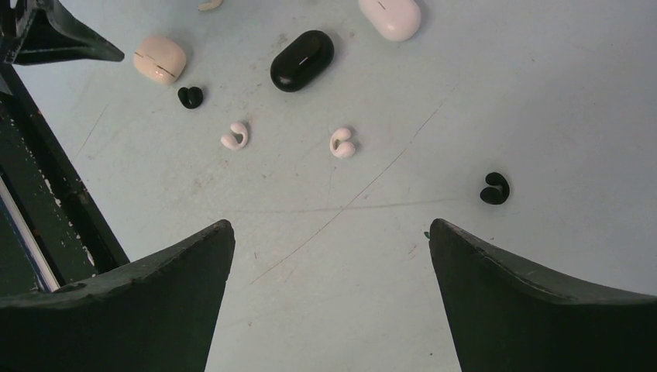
The black earbud at [494, 188] is on the left or the right of the end effector? Answer: right
If the hand keeps moving straight where it points, how far until the fingertips are level with the black earbud at [494, 188] in centimeters? Answer: 9.2
